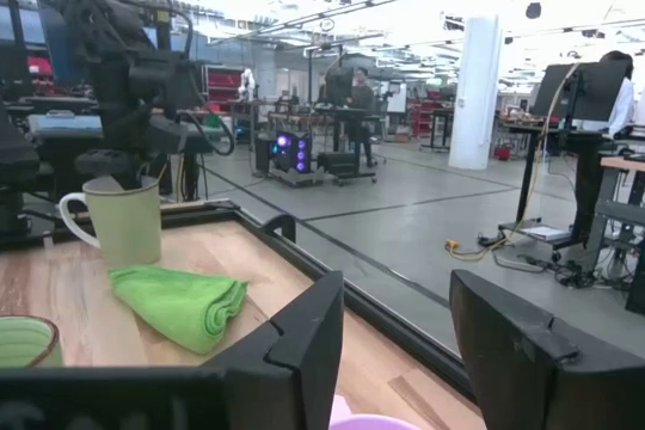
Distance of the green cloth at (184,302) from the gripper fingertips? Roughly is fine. The fingertips are 0.38 meters from the green cloth at (184,302).
